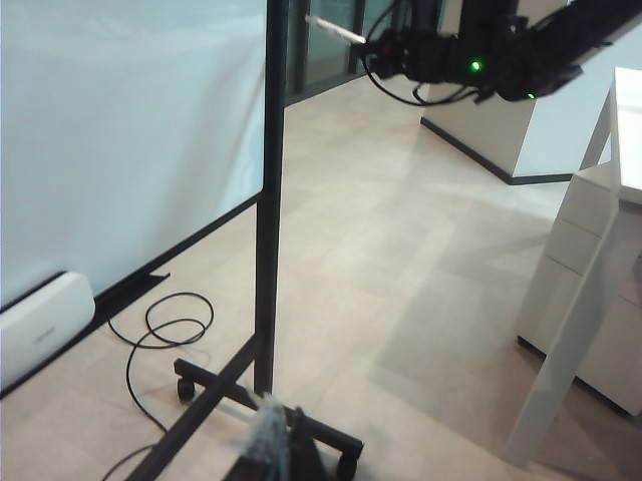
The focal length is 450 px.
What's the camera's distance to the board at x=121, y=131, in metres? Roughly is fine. ~0.48 m.
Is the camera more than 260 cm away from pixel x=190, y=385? No.
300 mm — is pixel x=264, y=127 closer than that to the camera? No.
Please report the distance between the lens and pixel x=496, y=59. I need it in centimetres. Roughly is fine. ~50 cm.
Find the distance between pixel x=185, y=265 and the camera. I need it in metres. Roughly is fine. ~1.73 m.
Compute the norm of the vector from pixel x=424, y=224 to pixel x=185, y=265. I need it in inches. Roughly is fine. ~43 in.
